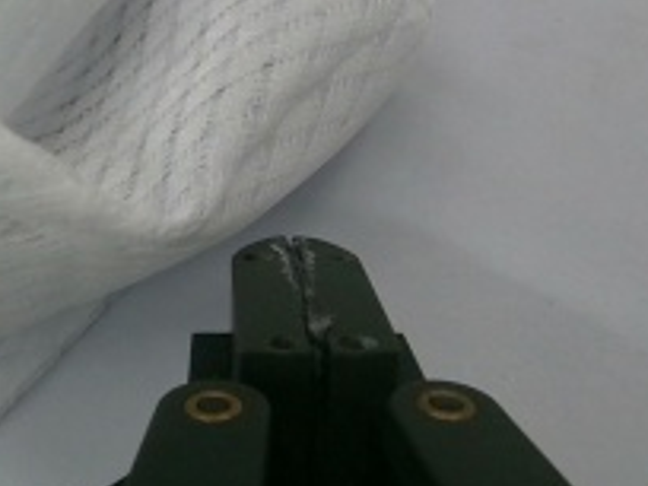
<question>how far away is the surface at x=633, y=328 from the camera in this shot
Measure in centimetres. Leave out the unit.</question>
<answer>12.2</answer>
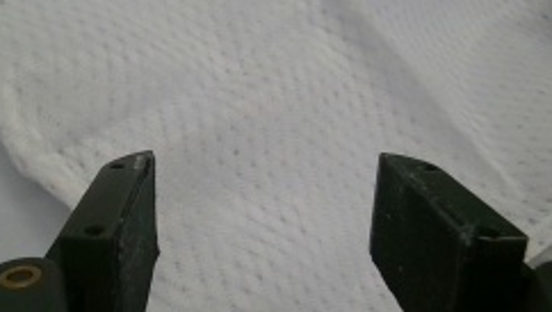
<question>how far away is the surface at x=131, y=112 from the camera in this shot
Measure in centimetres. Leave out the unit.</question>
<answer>15.9</answer>
